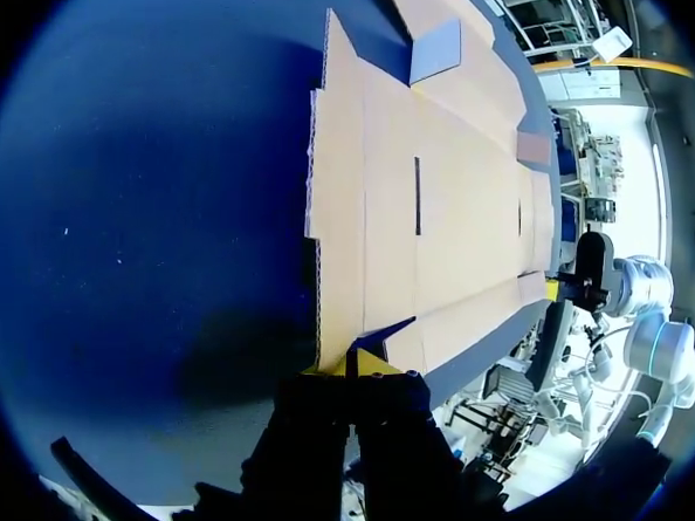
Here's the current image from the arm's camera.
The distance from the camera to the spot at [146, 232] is 62 mm.
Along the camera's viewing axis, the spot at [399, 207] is 119 mm out.
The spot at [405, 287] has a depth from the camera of 127 mm.
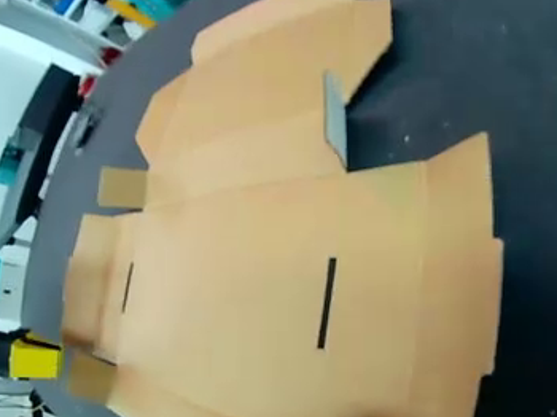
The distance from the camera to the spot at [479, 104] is 147 mm.
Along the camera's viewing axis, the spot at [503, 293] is 110 mm out.
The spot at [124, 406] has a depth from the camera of 206 mm.
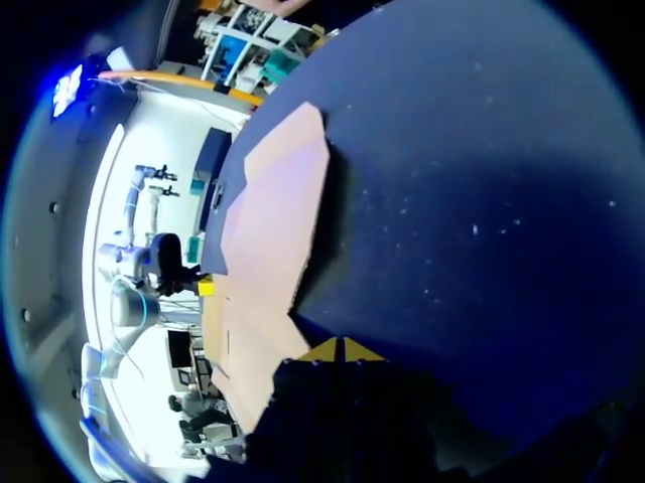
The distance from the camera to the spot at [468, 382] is 57 mm.
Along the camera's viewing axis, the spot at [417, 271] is 82 mm out.
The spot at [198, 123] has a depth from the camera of 2214 mm.
